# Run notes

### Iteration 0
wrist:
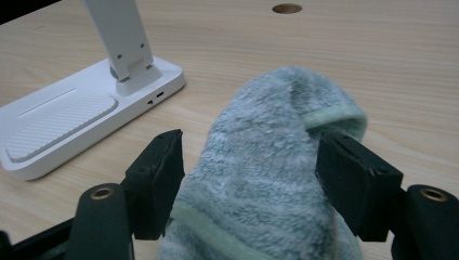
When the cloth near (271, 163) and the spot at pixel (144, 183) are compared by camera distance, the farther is the cloth near (271, 163).

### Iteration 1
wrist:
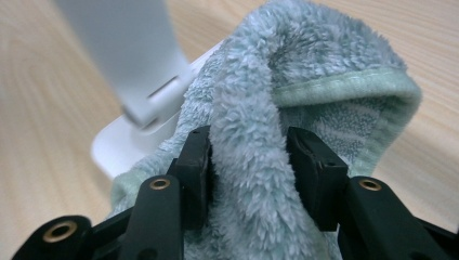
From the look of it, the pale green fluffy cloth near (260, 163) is 6.5 cm from the camera.
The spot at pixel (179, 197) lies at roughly 6.1 cm from the camera.
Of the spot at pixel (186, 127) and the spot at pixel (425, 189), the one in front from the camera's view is the spot at pixel (186, 127).
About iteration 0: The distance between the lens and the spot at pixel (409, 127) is 18.8 cm.
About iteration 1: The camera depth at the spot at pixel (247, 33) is 7.8 cm.
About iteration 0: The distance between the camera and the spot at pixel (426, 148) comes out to 17.2 cm.
